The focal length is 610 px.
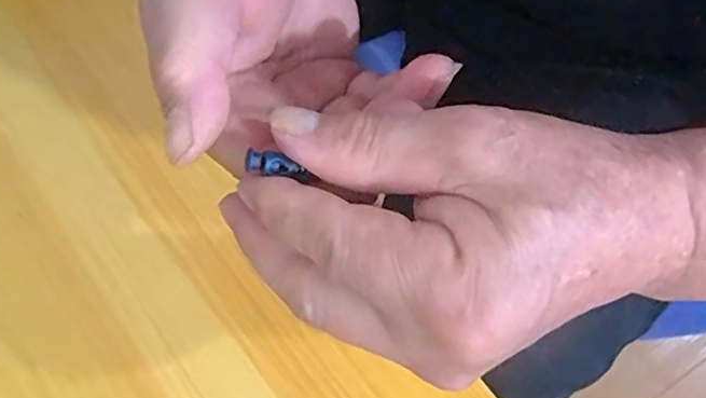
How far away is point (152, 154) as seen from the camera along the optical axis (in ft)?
1.239

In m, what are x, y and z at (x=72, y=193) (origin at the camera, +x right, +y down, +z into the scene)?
(-0.176, -0.003, 0.374)

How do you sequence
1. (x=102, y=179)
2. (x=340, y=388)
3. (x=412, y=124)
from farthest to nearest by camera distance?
(x=102, y=179)
(x=340, y=388)
(x=412, y=124)

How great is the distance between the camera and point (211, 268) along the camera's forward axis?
0.356m

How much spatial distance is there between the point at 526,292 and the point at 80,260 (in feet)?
0.958

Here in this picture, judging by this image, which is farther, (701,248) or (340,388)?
(340,388)

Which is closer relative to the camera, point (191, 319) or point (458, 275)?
point (458, 275)

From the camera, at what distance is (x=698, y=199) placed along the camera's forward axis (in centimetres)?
17.7

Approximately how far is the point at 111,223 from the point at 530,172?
28.0 centimetres

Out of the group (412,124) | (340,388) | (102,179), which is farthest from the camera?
(102,179)

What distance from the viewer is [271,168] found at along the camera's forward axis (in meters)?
0.185

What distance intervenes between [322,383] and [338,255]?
196 millimetres

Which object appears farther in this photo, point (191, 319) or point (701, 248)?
point (191, 319)

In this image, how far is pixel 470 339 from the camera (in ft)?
0.505

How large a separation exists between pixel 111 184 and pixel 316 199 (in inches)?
9.63

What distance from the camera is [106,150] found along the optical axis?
383mm

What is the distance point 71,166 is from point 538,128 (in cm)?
30.8

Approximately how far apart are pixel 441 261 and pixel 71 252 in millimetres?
284

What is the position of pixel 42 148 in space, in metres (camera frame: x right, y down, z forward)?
(-0.201, -0.033, 0.383)

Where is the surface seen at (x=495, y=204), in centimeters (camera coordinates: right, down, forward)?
(3.6, 0.1, 16.2)

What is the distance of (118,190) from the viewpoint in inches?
14.70

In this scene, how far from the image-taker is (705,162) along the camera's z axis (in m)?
0.180

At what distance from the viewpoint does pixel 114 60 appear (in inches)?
15.85
